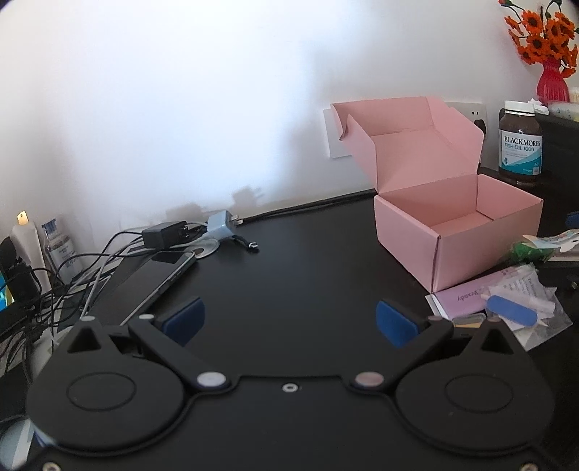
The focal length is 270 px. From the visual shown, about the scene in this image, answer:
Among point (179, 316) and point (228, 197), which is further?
point (228, 197)

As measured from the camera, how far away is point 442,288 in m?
0.208

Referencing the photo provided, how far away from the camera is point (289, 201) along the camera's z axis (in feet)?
1.624

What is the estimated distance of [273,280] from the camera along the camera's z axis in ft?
0.931

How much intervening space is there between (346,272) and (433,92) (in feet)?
1.496

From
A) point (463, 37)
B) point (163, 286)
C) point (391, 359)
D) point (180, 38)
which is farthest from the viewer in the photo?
point (463, 37)

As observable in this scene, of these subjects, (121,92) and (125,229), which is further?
(125,229)

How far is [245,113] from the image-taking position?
0.423 metres

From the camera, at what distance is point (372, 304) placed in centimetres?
22.2

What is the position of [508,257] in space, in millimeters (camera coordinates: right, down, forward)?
(226, 21, 212)

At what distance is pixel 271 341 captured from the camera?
20.6 cm

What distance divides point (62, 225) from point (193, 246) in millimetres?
335

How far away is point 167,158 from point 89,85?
228 millimetres

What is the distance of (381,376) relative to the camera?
60 millimetres

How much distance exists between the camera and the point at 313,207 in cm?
45.4

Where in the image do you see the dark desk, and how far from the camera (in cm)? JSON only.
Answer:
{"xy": [290, 275], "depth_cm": 28.8}

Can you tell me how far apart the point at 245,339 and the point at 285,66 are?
0.425 metres

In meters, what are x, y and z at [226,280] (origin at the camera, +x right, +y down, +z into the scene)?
(-0.072, 0.049, 0.299)

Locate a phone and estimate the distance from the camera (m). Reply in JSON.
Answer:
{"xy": [159, 278], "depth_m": 0.302}
